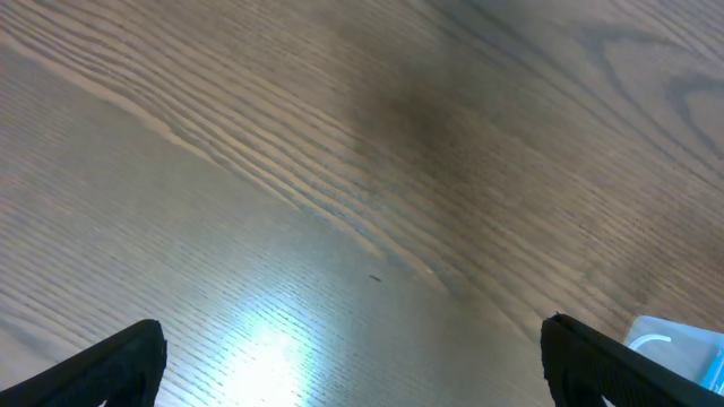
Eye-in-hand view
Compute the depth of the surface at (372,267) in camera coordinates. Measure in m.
About 0.300 meters

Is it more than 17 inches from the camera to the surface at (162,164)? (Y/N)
N

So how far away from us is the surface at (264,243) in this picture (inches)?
About 11.7 inches

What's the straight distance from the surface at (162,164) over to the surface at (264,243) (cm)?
About 10.5 centimeters

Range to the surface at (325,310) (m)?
About 0.296 meters

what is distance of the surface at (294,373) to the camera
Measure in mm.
About 293 millimeters

